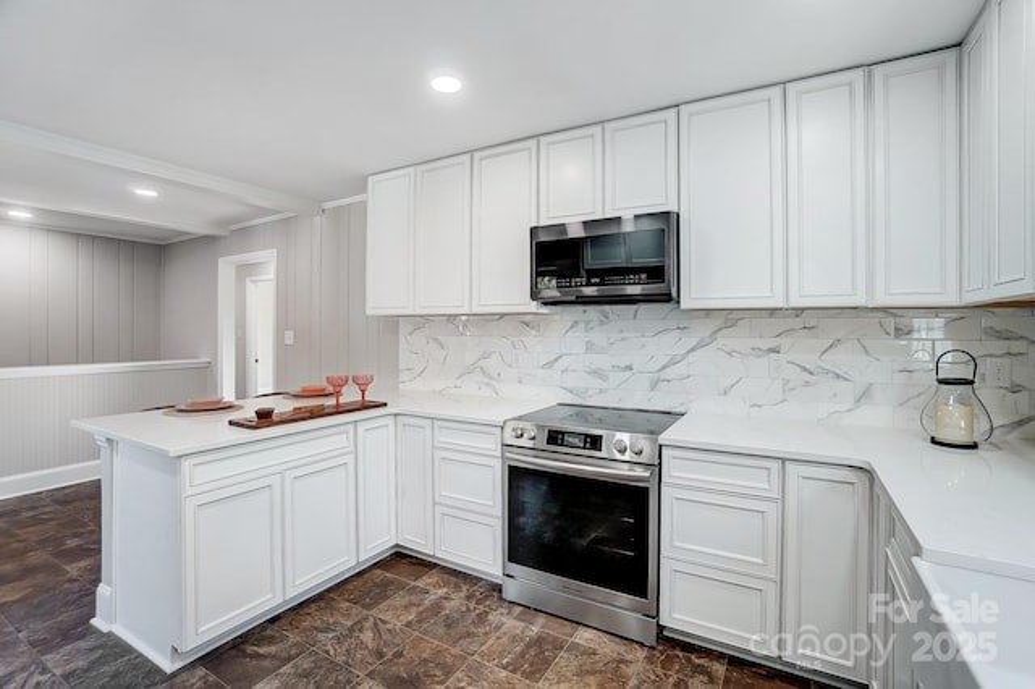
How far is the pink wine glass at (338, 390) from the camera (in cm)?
274.2
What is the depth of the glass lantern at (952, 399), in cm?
191.7
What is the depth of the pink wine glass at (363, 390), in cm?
288.2
